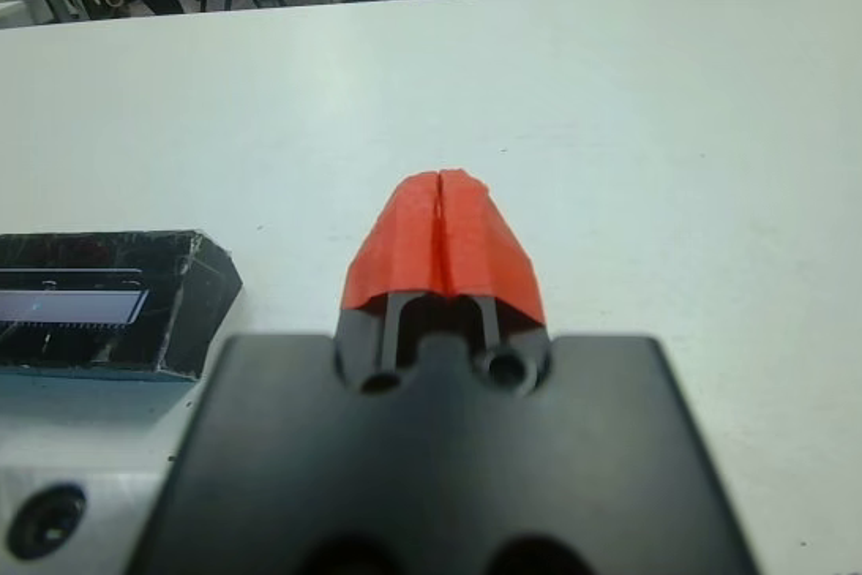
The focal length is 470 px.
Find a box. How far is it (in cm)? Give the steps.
Pixel: (71, 305)
Opposite edges: (78, 234), (78, 375)
Size in the image = 375 − 234 = 141 px
Actual size ≈ 5.4 cm
Distance = focal length × actual size / size in the image = 470 × 5.4 / 141 = 18.0 cm
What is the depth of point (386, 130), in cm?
31.6
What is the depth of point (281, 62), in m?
0.454
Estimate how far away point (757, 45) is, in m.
0.370
